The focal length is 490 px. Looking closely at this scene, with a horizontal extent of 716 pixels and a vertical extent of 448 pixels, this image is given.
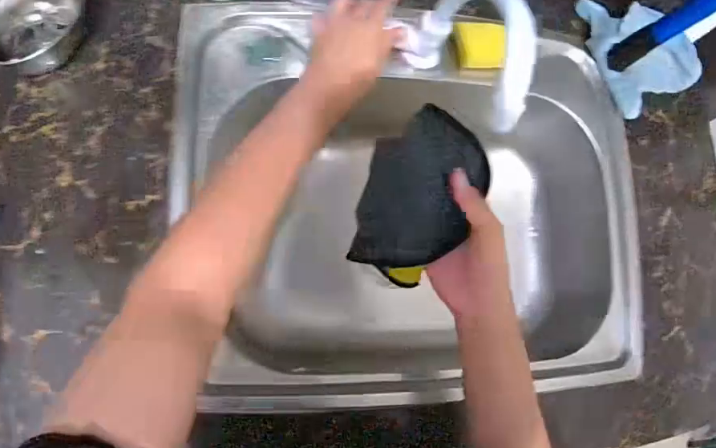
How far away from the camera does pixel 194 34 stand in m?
0.49

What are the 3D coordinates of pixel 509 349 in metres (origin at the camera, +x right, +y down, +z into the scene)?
(0.120, 0.095, 0.362)

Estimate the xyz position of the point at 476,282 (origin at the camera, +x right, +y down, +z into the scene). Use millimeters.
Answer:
(93, 44, 375)

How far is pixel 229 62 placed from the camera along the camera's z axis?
494mm

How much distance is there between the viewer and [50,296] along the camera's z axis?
1.361 ft

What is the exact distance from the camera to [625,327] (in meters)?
0.52

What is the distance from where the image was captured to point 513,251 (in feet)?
2.25

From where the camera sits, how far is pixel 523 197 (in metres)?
0.67

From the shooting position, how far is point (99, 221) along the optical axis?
43.9 centimetres

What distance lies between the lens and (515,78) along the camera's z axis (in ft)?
0.94

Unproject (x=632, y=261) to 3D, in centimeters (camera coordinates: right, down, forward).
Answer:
(33.9, 4.0, 53.7)

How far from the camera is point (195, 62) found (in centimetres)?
48.1
